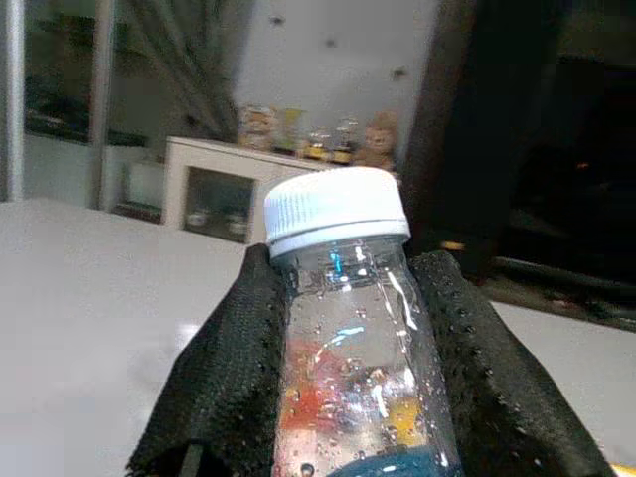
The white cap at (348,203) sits 8 centimeters from the camera.
